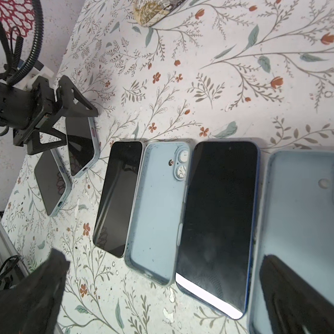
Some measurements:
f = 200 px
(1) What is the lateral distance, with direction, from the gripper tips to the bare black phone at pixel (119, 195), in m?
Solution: The horizontal offset in the image from the tool tip to the bare black phone at pixel (119, 195) is 0.062 m left.
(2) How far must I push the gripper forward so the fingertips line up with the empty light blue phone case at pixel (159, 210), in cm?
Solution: For the fingertips to be even with the empty light blue phone case at pixel (159, 210), the arm must advance 12.7 cm.
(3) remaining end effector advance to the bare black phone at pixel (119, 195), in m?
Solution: Ignoring sideways offset, the bare black phone at pixel (119, 195) is ahead of the fingertips along the tool axis by 0.167 m.
